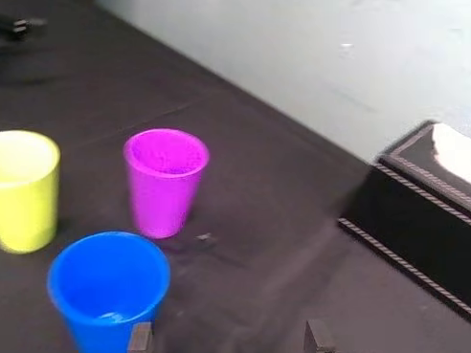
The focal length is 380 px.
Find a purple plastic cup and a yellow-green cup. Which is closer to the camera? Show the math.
Purple plastic cup: pixel (168, 160), depth ≈ 34.3 cm
Yellow-green cup: pixel (6, 169), depth ≈ 29.3 cm
Depths: 29.3 < 34.3
Closer: yellow-green cup
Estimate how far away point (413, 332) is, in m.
0.324
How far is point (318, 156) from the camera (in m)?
0.492
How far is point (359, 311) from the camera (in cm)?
33.0
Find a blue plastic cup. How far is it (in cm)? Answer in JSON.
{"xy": [108, 281], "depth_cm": 26.2}
